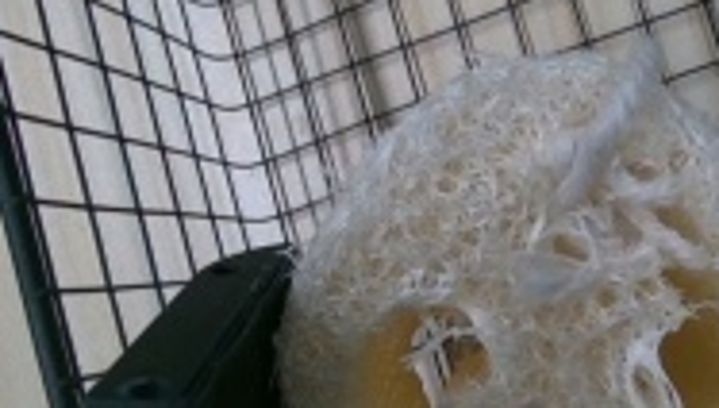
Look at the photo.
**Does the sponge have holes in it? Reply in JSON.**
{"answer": "yes"}

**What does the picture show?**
A pale, fibrous loofah sponge sits in a black wire basket, with a dark gripper-like part at the lower left.

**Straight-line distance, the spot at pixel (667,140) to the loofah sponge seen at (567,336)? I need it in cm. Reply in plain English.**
approx 1.9 cm

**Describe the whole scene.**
A close-up view looks into a black wire mesh basket holding a pale loofah sponge with large holes and a whitish cord across it. A dark, angular part, probably a gripper finger, reaches in from the lower left. A light-coloured surface shows through the mesh.

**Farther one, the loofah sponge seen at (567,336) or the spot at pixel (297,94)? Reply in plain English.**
The farther one is the spot at pixel (297,94).

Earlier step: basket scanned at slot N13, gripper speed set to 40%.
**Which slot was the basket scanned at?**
The basket was scanned at slot N13.

